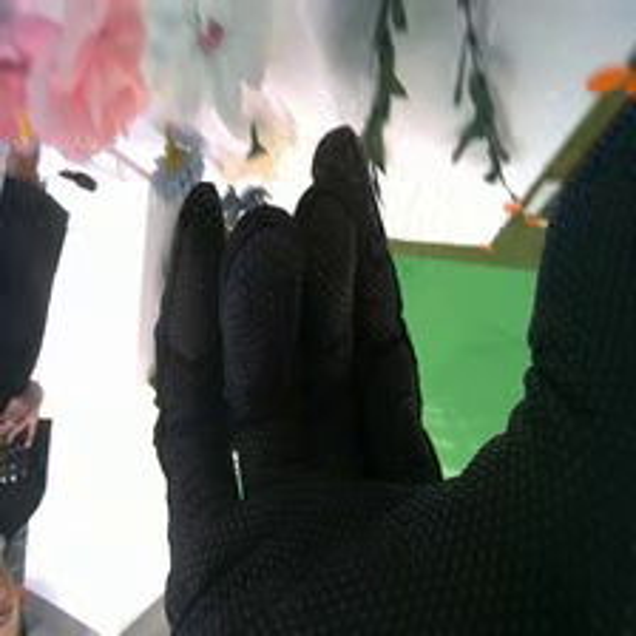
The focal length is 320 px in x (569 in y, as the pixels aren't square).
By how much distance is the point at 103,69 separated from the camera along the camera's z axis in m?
0.121

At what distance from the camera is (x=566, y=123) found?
0.144 metres

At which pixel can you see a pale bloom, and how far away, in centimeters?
(214, 49), 12.1 centimeters

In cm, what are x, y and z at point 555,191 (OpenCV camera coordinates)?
(14.6, -4.4, 19.8)

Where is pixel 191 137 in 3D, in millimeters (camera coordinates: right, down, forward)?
(-85, -66, 210)

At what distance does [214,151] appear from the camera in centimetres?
21.3

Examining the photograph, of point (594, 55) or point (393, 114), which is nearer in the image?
point (594, 55)

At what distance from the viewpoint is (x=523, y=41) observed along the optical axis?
0.113 m

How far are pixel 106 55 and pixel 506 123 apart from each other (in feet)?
0.566

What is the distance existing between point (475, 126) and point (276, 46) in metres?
0.097

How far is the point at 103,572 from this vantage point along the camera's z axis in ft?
9.155

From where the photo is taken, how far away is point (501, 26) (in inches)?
4.32

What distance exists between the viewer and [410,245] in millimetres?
343

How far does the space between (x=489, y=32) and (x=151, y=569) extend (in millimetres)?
3514

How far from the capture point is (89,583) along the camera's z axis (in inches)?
109.72

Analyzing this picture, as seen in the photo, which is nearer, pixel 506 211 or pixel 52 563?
pixel 506 211

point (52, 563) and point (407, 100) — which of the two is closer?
point (407, 100)
